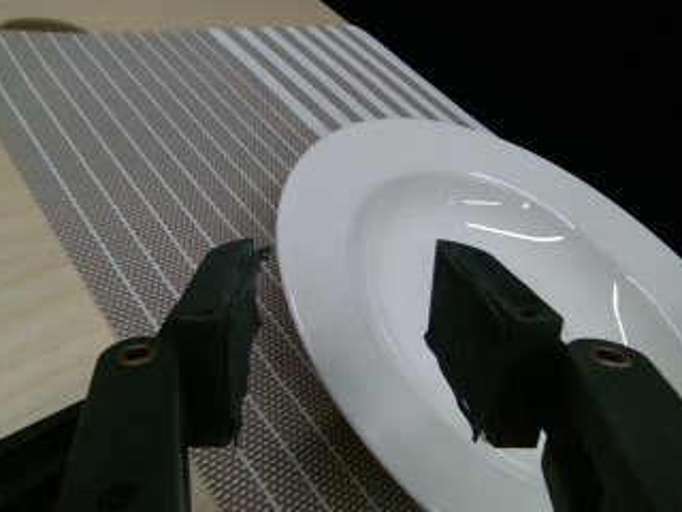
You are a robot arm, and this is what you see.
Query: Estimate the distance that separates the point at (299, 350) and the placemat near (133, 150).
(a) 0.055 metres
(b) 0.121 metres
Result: (b)
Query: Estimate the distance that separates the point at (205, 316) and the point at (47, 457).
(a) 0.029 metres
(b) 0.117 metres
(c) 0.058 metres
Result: (a)
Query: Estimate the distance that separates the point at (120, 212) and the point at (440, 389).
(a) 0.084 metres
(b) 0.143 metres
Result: (b)
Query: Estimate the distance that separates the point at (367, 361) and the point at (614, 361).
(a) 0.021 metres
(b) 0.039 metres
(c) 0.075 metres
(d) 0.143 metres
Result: (c)
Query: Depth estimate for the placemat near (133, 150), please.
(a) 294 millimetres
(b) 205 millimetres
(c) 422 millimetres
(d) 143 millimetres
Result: (b)
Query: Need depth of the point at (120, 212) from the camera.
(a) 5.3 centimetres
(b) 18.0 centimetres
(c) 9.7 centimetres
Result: (b)
